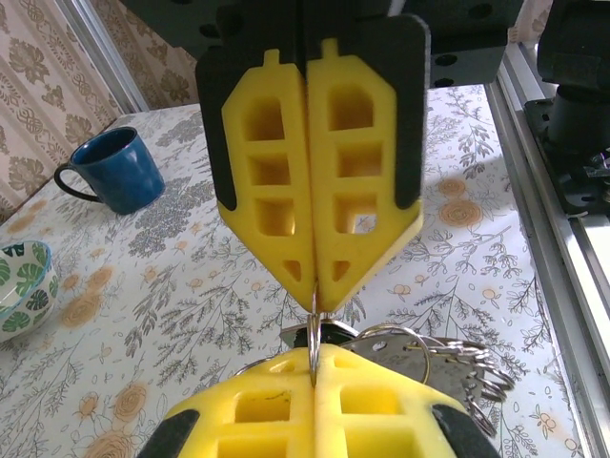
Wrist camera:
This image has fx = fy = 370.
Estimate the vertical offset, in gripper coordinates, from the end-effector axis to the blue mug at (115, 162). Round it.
Down: 0.05 m.

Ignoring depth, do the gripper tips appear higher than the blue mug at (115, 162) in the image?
No.

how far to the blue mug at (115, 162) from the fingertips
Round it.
Approx. 0.44 m.

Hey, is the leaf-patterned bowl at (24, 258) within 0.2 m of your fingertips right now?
No.

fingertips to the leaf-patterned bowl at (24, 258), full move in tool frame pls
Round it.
Left: 0.32 m, down: 0.13 m, forward: 0.28 m.

